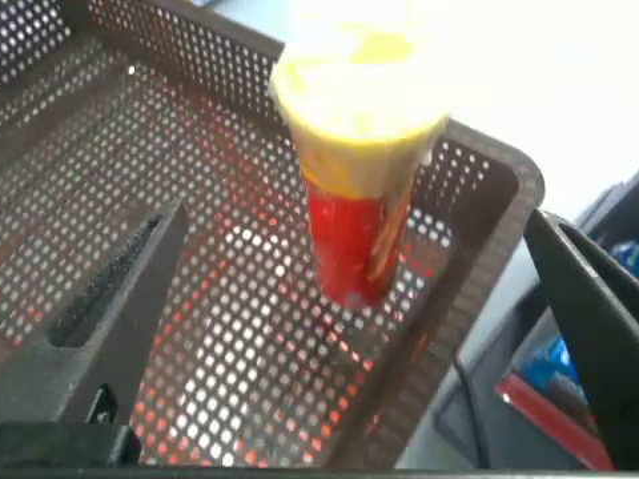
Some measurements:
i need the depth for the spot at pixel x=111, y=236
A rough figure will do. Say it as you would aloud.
three hundred eighty-eight millimetres
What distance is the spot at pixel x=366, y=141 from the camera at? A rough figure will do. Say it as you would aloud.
one hundred fifty-two millimetres
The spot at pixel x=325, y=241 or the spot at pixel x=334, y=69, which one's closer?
the spot at pixel x=334, y=69
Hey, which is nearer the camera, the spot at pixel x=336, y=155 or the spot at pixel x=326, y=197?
the spot at pixel x=336, y=155
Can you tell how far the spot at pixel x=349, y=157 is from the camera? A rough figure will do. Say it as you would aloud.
one hundred sixty millimetres
